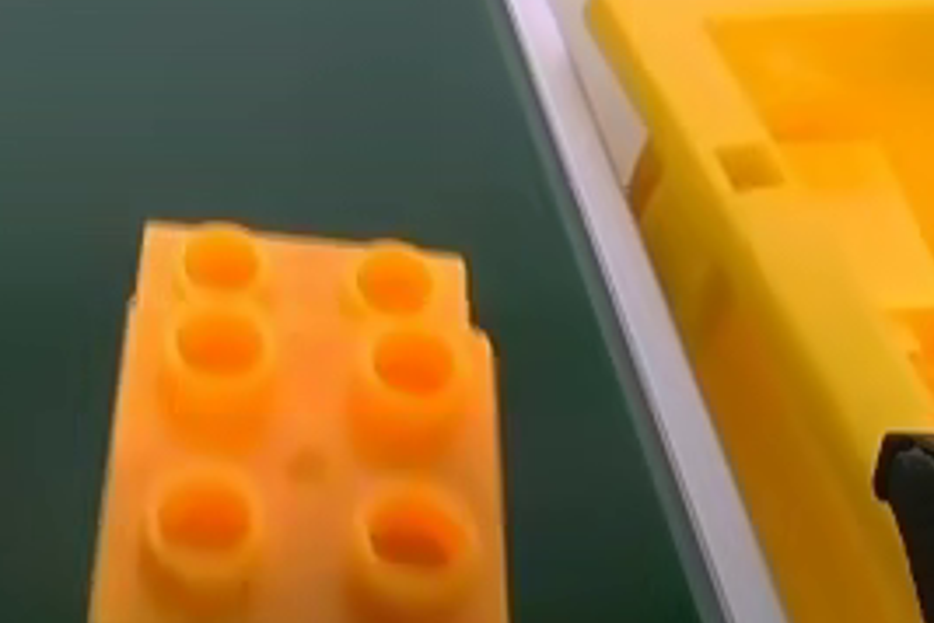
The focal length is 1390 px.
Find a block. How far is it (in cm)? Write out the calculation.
Location: (299, 572)
Endpoints: (97, 581), (506, 604)
Size in the image = sqrt((506 - 97)^2 + (604 - 581)^2) = 410 px
Physical size: about 2.9 cm
Distance from the camera = focal length * physical size / size in the image = 1390 * 2.9 / 410 = 9.8 cm
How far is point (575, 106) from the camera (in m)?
0.164
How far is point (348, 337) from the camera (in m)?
0.113
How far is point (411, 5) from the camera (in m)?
0.169
